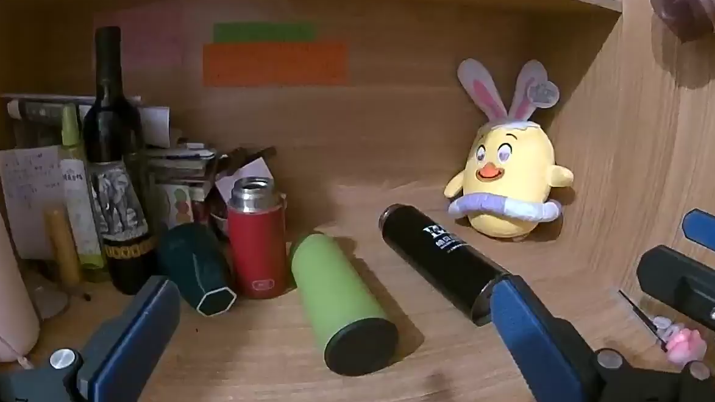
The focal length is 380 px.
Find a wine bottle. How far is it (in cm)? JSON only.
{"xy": [114, 169], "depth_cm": 32.8}
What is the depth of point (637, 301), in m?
0.343
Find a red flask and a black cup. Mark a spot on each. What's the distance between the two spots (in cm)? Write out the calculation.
Red flask: at (256, 242), depth ~ 37.1 cm
Black cup: at (437, 260), depth ~ 39.3 cm
Offset across the image ~ 19.4 cm
Depth offset = 39.3 - 37.1 = 2.2 cm
Total distance = sqrt(offset across the image**2 + depth offset**2) = sqrt(19.4**2 + 2.2**2) = 19.5 cm
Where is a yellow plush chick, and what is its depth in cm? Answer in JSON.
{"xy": [511, 181], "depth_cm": 47.9}
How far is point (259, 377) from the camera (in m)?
0.285
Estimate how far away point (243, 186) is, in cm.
37.7
